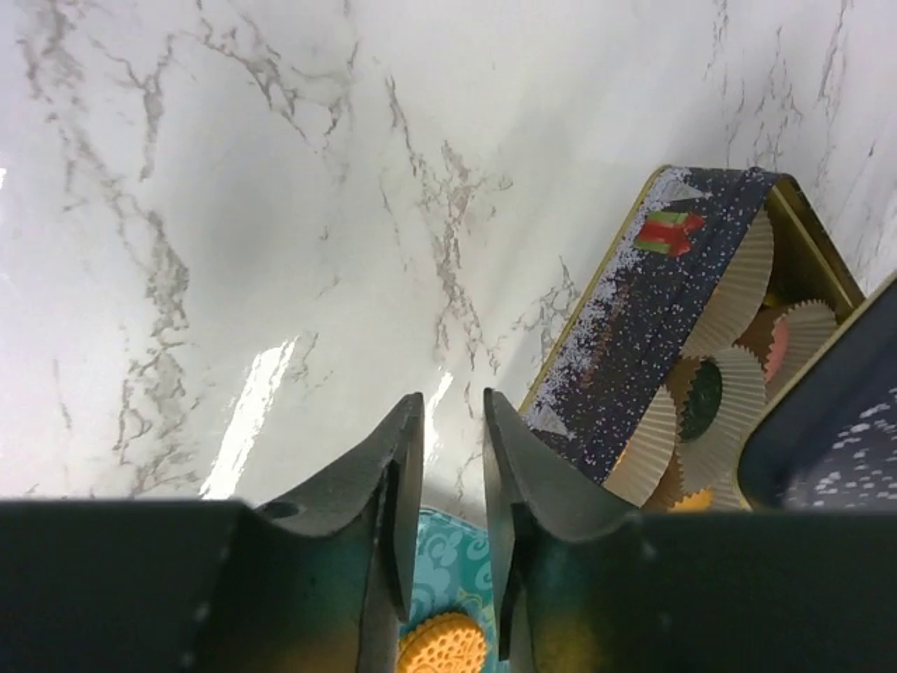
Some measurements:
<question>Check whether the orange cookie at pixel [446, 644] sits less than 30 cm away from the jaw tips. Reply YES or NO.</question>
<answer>YES.</answer>
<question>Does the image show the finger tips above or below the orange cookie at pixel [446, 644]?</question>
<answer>Above.</answer>
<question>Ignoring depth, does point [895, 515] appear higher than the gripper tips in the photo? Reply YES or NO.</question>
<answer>NO.</answer>
